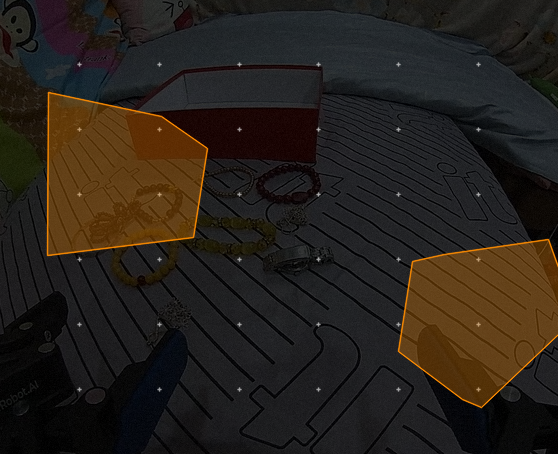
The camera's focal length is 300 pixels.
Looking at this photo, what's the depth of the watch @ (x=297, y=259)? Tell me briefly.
Somewhere near 22.5 centimeters.
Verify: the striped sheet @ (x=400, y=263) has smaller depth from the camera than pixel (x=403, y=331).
No
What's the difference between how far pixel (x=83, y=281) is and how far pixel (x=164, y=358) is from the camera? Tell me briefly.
Pixel (x=83, y=281) is farther by 13.8 centimeters.
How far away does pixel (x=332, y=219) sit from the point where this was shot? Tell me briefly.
27.3 centimeters.
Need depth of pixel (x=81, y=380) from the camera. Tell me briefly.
About 16.7 centimeters from the camera.
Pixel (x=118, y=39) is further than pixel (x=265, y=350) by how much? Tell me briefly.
Around 47.2 centimeters deeper.
